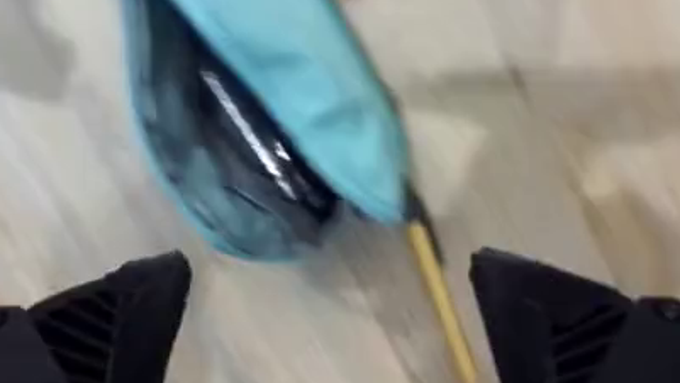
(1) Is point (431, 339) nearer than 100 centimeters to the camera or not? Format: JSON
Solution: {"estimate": true}
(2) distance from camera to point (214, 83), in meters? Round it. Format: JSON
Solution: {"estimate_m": 0.34}
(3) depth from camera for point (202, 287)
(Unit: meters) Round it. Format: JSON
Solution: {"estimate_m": 0.40}
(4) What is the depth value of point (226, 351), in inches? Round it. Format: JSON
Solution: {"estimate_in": 16}
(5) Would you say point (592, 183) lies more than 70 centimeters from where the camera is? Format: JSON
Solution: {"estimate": false}
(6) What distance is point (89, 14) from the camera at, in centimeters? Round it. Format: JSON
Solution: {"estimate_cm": 38}
